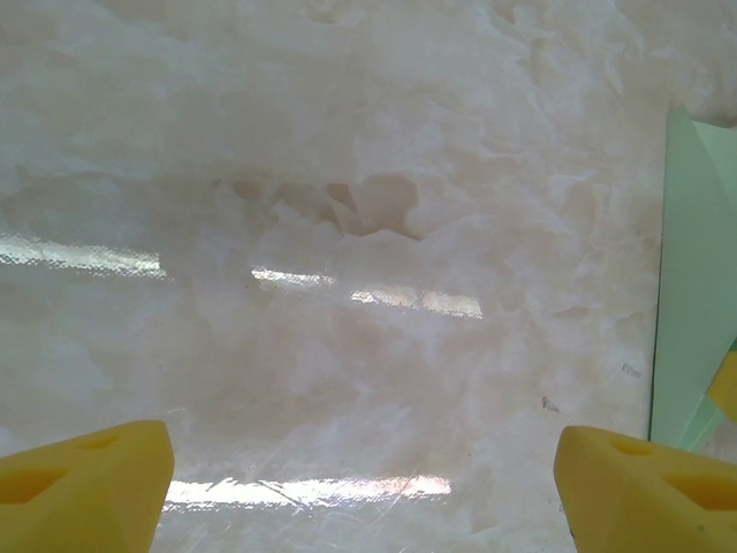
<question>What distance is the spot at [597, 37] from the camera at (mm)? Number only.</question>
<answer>221</answer>
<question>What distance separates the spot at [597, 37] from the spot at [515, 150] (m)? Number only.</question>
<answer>0.076</answer>
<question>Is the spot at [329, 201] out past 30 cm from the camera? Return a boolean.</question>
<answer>false</answer>
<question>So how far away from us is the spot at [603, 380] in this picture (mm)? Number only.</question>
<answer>230</answer>
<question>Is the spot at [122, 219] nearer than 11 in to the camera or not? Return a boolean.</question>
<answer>true</answer>
